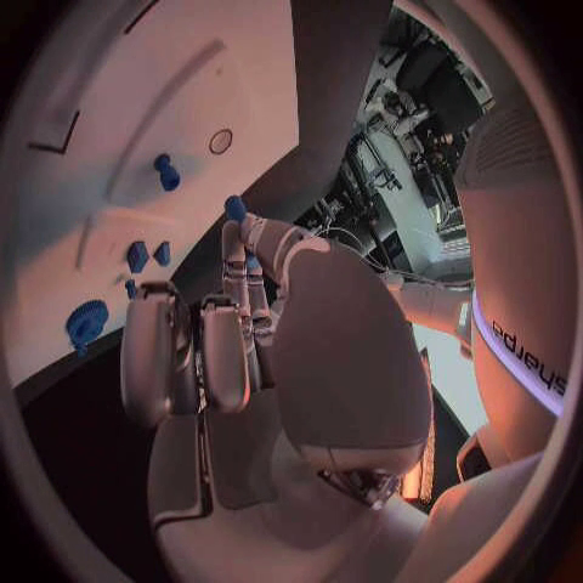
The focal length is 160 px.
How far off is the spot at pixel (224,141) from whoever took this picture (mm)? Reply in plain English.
The spot at pixel (224,141) sits 112 mm from the camera.

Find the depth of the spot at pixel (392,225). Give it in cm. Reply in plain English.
The spot at pixel (392,225) has a depth from the camera of 128.2 cm.

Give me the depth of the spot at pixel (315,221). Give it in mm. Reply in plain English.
Measured from the camera, the spot at pixel (315,221) is 1370 mm away.

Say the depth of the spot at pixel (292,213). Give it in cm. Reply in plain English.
Seen from the camera, the spot at pixel (292,213) lies at a depth of 48.7 cm.

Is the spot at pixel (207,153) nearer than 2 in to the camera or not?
no

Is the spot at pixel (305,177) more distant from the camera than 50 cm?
no

